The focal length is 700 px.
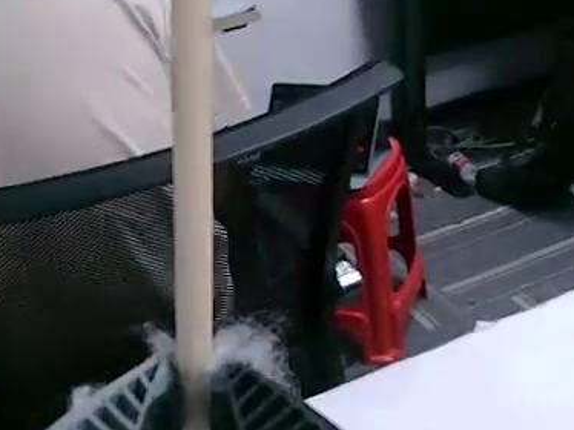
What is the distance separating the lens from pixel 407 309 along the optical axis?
131.6cm

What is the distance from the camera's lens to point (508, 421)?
45.7cm

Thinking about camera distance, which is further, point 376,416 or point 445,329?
point 445,329

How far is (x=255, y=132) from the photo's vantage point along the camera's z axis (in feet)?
1.711

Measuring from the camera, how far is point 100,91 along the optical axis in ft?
2.176

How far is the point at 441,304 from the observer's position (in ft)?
4.515

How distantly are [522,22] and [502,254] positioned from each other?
2.612 feet

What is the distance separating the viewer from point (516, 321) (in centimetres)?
52.5

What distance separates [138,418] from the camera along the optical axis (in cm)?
11.1

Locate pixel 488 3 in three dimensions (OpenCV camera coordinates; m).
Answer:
(0.520, -0.549, 1.903)

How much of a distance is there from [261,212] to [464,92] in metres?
1.519

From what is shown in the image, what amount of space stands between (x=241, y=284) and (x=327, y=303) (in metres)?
0.122

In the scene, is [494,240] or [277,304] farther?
[494,240]

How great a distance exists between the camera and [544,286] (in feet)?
4.594

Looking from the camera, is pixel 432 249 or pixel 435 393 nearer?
pixel 435 393

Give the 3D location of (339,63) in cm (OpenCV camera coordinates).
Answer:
(14.8, -42.7, 201.3)

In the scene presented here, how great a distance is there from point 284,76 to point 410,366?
1.545 metres
